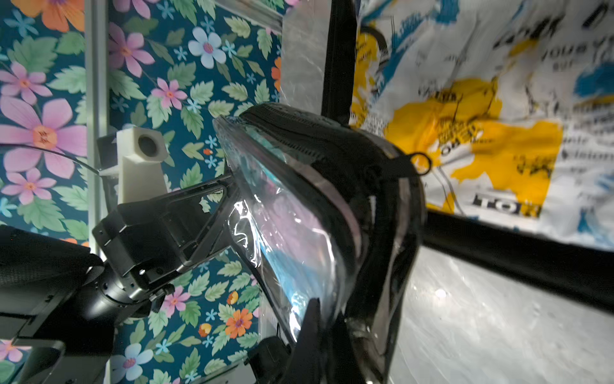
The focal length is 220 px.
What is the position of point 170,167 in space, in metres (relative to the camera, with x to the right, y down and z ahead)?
(-0.389, -0.044, 0.556)

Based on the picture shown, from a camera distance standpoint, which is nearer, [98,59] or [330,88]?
[330,88]

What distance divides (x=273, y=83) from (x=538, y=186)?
0.699 m

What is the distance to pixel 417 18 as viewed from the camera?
0.688ft

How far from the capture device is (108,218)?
0.170 m

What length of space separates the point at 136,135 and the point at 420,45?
283 millimetres

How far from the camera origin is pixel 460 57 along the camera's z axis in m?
0.183

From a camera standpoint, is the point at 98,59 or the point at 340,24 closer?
the point at 340,24

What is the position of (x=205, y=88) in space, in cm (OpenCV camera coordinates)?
(-31.3, -24.7, 58.4)

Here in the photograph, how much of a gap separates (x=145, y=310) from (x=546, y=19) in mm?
421

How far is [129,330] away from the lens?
1.753ft

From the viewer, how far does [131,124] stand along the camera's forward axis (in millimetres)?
499

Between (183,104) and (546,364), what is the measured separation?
765 mm

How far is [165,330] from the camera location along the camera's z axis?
1.916ft

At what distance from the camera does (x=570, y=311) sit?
0.199 m

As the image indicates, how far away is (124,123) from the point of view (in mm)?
490

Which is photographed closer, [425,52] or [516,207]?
[516,207]

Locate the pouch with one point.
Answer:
(299, 216)
